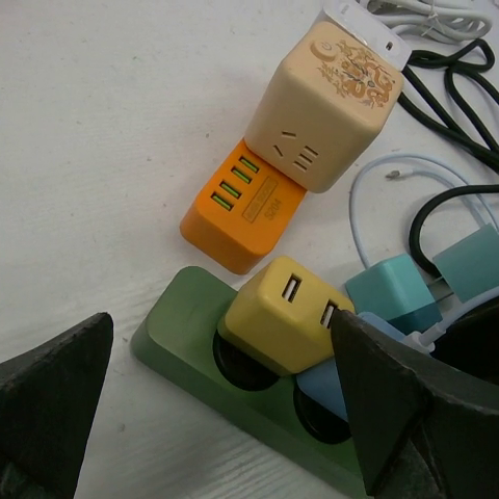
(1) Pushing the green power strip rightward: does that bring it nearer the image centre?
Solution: yes
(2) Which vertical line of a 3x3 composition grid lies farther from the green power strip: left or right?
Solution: right
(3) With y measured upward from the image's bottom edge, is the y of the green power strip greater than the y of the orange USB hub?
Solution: no
